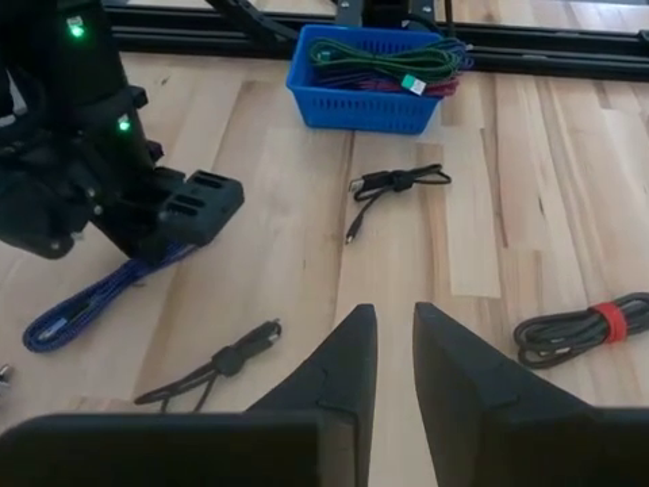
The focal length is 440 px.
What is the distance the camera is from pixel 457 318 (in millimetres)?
343

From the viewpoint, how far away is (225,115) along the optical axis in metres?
0.490

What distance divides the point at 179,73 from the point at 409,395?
1.473 ft

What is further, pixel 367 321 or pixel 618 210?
pixel 618 210

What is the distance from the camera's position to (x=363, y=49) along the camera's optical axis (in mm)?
489

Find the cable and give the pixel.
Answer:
(83, 310)

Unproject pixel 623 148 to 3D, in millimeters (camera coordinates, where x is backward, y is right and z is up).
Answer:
(-443, 320, 102)

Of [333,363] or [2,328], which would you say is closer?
[333,363]

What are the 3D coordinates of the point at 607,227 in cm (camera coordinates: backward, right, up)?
(-38.6, 26.3, 1.4)

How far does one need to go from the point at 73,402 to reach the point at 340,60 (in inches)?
15.01

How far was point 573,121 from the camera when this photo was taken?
0.468 metres

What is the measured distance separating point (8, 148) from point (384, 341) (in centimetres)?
26.7

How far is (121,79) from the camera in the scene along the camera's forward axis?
26.9cm

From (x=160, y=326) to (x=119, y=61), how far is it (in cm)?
19.2

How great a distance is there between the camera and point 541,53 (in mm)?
526

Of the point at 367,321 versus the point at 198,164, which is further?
the point at 198,164

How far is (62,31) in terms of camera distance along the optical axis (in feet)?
0.763

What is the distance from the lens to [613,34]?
0.531 meters
